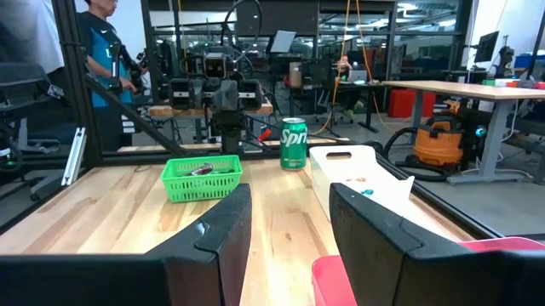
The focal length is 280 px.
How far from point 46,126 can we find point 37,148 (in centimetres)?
21.0

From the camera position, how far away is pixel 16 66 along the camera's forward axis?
7.657 feet

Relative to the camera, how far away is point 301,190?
577 millimetres

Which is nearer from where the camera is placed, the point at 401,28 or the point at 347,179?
the point at 347,179

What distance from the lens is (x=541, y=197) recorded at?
88.11 inches

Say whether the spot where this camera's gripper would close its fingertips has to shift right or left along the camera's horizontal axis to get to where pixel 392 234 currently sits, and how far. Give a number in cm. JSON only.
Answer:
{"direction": "right", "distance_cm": 1.9}

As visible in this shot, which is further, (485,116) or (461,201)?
(485,116)

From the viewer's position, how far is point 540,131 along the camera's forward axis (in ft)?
7.80

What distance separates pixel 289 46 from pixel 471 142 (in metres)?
2.65

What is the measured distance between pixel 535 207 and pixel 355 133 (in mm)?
2241

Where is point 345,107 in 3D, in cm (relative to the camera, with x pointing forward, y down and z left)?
(458.3, -71.2, -123.7)

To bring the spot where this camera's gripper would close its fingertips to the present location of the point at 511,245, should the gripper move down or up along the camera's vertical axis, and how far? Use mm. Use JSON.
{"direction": "down", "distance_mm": 85}

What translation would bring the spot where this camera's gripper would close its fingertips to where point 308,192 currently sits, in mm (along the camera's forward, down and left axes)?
(458, 67, -68)

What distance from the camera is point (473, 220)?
16.93 inches

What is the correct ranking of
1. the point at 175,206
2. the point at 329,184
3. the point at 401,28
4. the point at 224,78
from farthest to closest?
the point at 401,28
the point at 224,78
the point at 175,206
the point at 329,184

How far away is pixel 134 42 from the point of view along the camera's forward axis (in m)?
3.53

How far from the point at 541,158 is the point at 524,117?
1.823 feet

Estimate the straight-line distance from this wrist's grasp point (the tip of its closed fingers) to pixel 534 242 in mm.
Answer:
336

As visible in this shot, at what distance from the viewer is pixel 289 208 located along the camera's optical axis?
50.6 centimetres

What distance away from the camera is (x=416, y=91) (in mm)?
3292

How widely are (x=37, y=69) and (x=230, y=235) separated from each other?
334.9cm

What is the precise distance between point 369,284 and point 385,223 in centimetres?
1.8

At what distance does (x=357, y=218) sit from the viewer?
3.18 inches

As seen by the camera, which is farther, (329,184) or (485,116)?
(485,116)

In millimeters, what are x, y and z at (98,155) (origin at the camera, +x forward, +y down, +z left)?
(710, 12, 443)

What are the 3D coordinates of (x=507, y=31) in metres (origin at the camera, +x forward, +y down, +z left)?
(3.894, -1.695, -3.356)

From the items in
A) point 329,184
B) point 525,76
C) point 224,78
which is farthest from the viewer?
point 525,76
